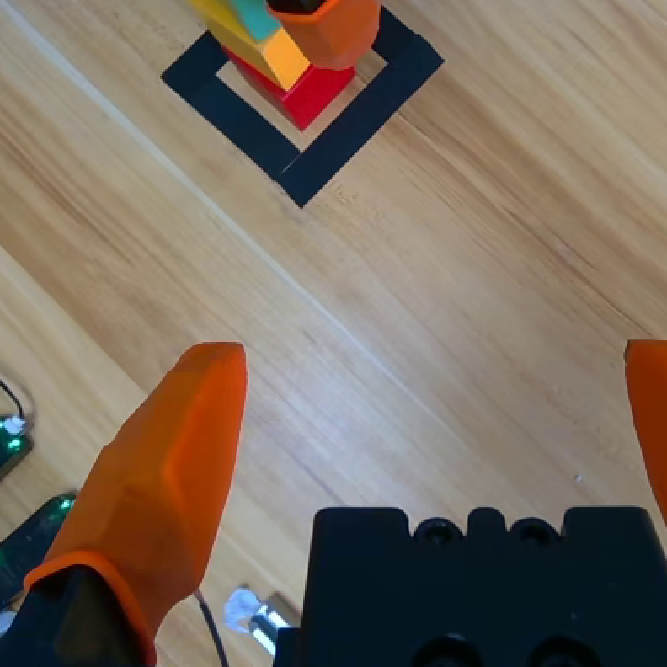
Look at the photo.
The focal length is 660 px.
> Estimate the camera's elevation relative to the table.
319 mm
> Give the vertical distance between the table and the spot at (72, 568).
235 mm
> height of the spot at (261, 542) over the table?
0 mm
